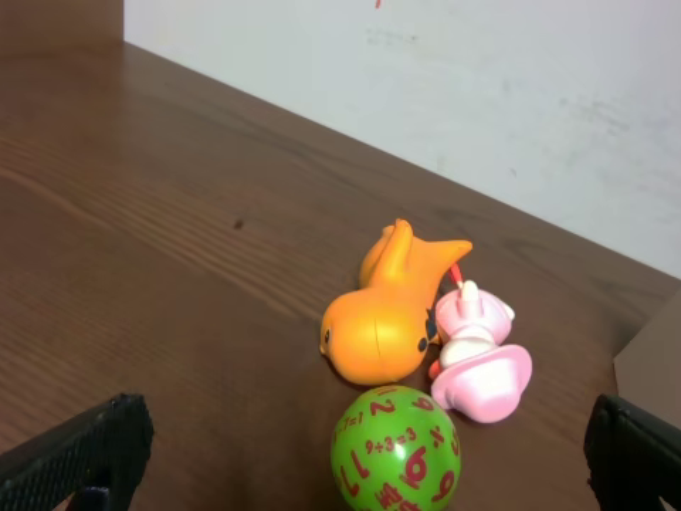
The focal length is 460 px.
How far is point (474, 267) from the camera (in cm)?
46.5
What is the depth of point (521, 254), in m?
0.52
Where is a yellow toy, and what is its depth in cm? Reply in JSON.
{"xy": [378, 334], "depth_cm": 27.4}
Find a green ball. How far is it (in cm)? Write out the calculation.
Pixel: (396, 460)
Opposite edges: (332, 448), (458, 448)
Span in pixels = 458 − 332 = 126 px
Actual span ≈ 6.2 cm
Distance = focal length × actual span ÷ span in pixels = 460 × 6.2 ÷ 126 = 22.6 cm
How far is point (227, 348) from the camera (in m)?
0.30
